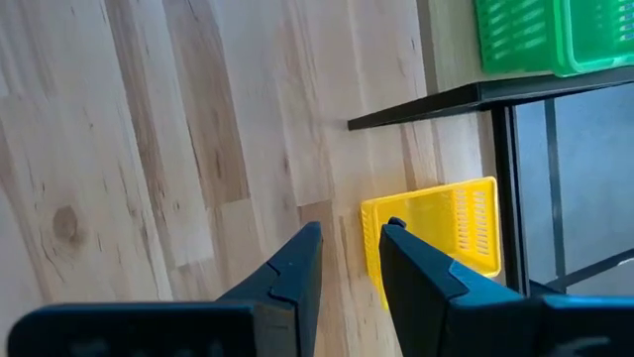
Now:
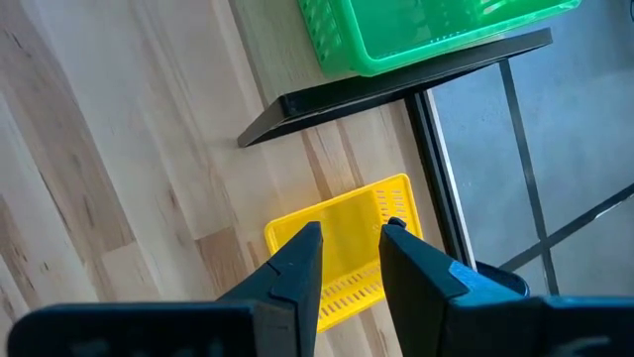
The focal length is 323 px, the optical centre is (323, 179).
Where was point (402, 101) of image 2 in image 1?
[489, 112]
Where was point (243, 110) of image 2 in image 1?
[356, 97]
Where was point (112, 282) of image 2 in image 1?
[225, 229]
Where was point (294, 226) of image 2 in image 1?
[381, 210]
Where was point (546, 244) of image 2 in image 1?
[564, 282]
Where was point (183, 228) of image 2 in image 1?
[290, 193]
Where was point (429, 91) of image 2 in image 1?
[516, 108]
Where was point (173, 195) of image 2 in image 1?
[287, 162]
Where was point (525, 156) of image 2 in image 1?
[556, 191]
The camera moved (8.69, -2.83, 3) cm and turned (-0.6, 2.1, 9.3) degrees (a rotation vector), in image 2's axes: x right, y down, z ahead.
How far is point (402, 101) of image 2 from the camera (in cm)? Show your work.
Same point in image 1: (489, 112)
Lens distortion: small
Corrected for the turn = (489, 112) rotated by (0.6, -2.1, -9.3) degrees = (462, 85)
Disparity in x = 462 - 402 = 60 px
Pixels from centre = 462 - 323 = 139 px
Depth = (focal length · move right - pixels from centre · move ahead) / disparity = (323 · 8.69 - 139 · 3) / 60 = (2806.87 - 417) / 60 = 2389.87 / 60 = 39.8 cm
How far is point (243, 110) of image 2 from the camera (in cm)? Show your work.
Same point in image 1: (356, 97)
Lens distortion: small
Corrected for the turn = (356, 97) rotated by (0.6, -2.1, -9.3) degrees = (330, 90)
Disparity in x = 330 - 243 = 87 px
Pixels from centre = 330 - 323 = 7 px
Depth = (focal length · move right - pixels from centre · move ahead) / disparity = (323 · 8.69 - 7 · 3) / 87 = (2806.87 - 21) / 87 = 2785.87 / 87 = 32.0 cm
